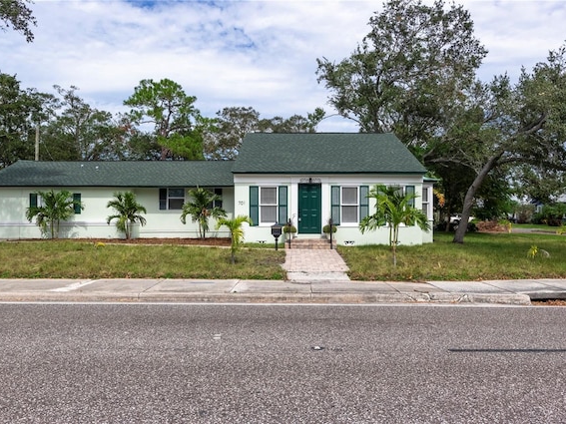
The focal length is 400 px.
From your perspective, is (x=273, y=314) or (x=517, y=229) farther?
(x=517, y=229)

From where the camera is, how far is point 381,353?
16.1ft

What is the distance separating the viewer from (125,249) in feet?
48.7

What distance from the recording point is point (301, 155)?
787 inches

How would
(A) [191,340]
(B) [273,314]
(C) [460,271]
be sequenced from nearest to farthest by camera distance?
(A) [191,340] → (B) [273,314] → (C) [460,271]

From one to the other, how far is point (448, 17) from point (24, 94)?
1383 inches

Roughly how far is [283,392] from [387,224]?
48.2ft

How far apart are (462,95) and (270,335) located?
23.1 m

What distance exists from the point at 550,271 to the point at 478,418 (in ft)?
30.6

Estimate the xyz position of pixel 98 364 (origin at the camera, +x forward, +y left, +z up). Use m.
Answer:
(4.55, 2.08, -1.72)

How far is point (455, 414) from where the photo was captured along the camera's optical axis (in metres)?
3.39

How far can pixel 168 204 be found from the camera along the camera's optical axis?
20.7 m

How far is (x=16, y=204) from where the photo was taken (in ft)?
67.3

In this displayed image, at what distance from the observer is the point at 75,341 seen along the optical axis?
212 inches

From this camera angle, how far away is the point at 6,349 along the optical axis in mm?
5070

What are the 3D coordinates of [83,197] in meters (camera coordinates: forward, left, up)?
(20.46, 10.09, 0.76)

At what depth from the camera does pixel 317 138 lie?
73.6 ft

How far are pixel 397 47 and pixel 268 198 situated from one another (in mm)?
20132

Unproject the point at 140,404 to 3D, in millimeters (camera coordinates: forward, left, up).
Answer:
(3575, 1264, -1707)

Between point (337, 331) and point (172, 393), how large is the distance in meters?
2.80

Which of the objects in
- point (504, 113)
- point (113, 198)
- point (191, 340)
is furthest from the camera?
point (113, 198)

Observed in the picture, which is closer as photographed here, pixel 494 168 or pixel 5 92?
pixel 494 168
